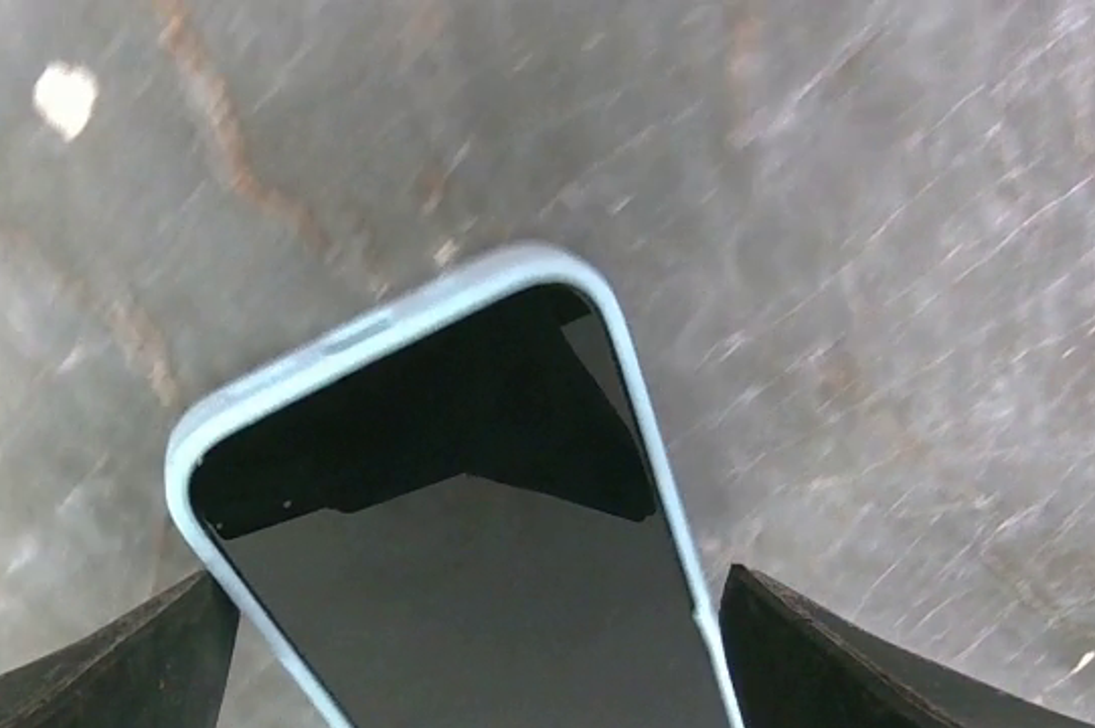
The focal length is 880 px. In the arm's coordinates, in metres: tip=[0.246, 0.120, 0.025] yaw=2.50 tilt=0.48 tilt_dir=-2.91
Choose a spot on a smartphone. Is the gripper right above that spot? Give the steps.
Smartphone: pixel (444, 504)
Spot straight below the gripper: (460, 560)
Gap right in the picture ~ -0.002 m
Gap up in the picture ~ 0.013 m
Picture right, in the arm's axes = (cos(yaw), sin(yaw)) = (cos(2.50), sin(2.50)) = (-0.801, 0.598)
Picture up, in the arm's axes = (-sin(yaw), cos(yaw)) = (-0.598, -0.801)
Move = gap right * picture right + gap up * picture up = -0.002 * (-0.801, 0.598) + 0.013 * (-0.598, -0.801) = (-0.006, -0.012) m
New position = tip + move = (0.246, 0.120) + (-0.006, -0.012) = (0.240, 0.108) m
Distance to move = sqrt((-0.006)**2 + (-0.012)**2) = 0.013 m
Lined up (within 0.02 m)? 0.013 < 0.02, so yes
